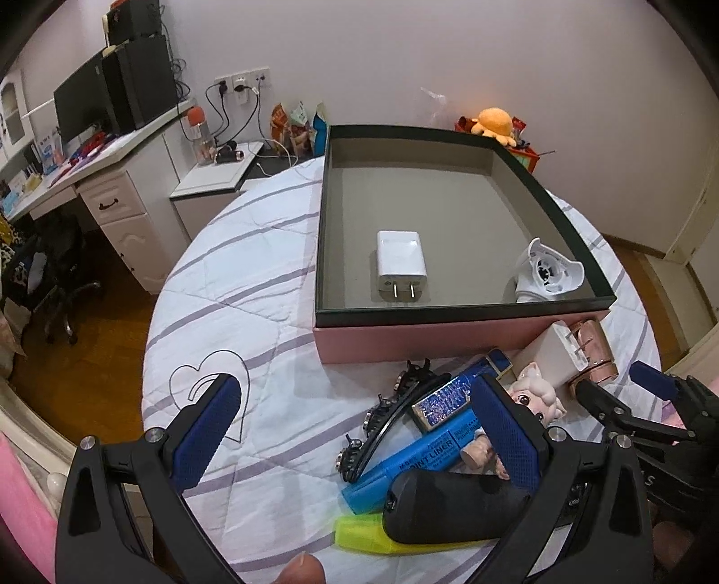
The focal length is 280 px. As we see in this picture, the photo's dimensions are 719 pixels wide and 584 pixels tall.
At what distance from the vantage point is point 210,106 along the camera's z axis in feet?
2.890

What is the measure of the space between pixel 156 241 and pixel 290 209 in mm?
886

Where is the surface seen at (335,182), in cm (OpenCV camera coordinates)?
(-2.2, -13.7, 31.4)

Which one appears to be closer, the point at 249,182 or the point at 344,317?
the point at 344,317

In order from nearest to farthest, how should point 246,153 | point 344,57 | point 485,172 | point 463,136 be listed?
point 463,136 < point 485,172 < point 344,57 < point 246,153

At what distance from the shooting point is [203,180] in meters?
0.883

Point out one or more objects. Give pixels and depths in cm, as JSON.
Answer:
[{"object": "glittery blue lighter", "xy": [445, 400], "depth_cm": 15.7}, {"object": "black oval case", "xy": [454, 508], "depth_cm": 10.8}, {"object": "white charger", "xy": [401, 265], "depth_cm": 20.7}, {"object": "pig doll", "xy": [537, 395], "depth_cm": 13.4}, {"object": "blue marker", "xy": [418, 463], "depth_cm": 13.5}, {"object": "side cabinet", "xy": [220, 175], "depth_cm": 88.9}]

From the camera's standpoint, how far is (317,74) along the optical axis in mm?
829

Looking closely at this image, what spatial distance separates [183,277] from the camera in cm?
22.9

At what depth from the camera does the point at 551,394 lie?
0.131 meters

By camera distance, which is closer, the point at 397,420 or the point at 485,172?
the point at 397,420

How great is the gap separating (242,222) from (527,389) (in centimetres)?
29.7

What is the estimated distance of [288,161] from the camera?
0.988m

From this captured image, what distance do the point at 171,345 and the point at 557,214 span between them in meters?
0.375

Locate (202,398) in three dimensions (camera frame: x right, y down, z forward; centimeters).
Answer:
(-5.4, 3.7, 8.4)

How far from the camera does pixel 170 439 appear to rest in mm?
61

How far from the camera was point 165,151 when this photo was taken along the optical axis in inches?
30.18

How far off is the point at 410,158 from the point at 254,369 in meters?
0.324
